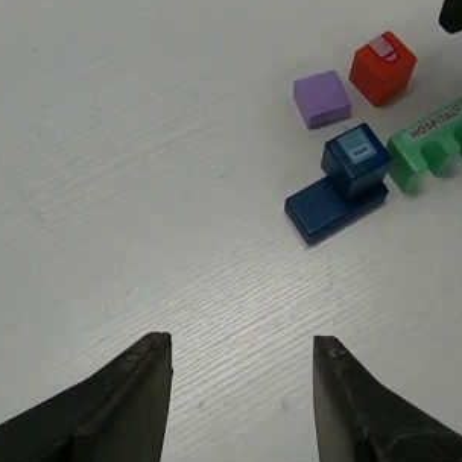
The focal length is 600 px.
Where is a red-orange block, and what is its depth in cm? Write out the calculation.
Position in the image: (382, 67)
Edges: (359, 91), (405, 45)
Span in pixels = √((405 - 359)² + (91 - 45)²) = 65 px
True span ≈ 4.1 cm
Distance from the camera = focal length · true span / span in pixels = 600 · 4.1 / 65 = 37.8 cm
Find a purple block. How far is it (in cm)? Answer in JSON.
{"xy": [321, 99], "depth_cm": 39.2}
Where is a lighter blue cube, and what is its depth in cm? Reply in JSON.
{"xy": [356, 154], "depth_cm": 34.6}
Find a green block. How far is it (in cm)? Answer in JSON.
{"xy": [439, 143], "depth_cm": 36.5}
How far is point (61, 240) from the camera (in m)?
0.374
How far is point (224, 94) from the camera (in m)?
0.408
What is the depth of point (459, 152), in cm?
39.6
